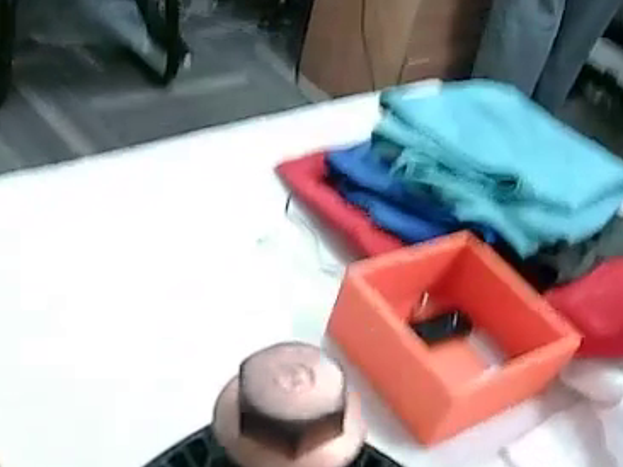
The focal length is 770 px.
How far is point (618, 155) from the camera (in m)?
2.108
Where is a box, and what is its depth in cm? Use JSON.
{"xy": [443, 387], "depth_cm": 38.7}
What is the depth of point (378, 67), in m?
1.798
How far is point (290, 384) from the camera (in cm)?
11.3
